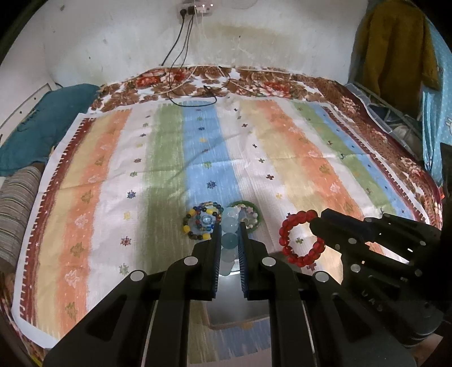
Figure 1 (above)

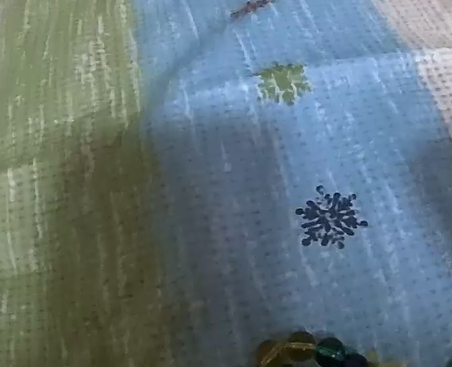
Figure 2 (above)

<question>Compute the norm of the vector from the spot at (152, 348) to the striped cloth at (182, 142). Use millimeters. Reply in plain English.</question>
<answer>The actual distance between the spot at (152, 348) and the striped cloth at (182, 142) is close to 75 millimeters.</answer>
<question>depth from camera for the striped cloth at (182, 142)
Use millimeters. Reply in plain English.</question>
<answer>In this image, the depth of the striped cloth at (182, 142) is roughly 153 millimeters.</answer>
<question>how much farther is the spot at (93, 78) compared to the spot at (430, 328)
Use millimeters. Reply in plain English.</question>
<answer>The extra depth of the spot at (93, 78) over the spot at (430, 328) is 71 millimeters.</answer>
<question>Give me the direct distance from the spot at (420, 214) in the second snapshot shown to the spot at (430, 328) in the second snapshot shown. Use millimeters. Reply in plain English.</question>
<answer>Straight-line distance, the spot at (420, 214) in the second snapshot shown to the spot at (430, 328) in the second snapshot shown: 39 millimeters.</answer>
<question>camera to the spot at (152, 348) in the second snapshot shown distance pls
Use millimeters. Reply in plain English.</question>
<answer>From the look of it, the spot at (152, 348) in the second snapshot shown is 119 millimeters from the camera.</answer>
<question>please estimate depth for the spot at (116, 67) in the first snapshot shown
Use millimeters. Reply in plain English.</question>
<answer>The camera's distance to the spot at (116, 67) in the first snapshot shown comes out to 646 millimeters.</answer>
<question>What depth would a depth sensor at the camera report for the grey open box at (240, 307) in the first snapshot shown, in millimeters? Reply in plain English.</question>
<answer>Along the camera's viewing axis, the grey open box at (240, 307) in the first snapshot shown is 225 millimeters out.</answer>
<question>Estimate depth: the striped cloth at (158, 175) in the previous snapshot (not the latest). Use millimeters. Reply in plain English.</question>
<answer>The striped cloth at (158, 175) in the previous snapshot (not the latest) is at a depth of 388 millimeters.</answer>
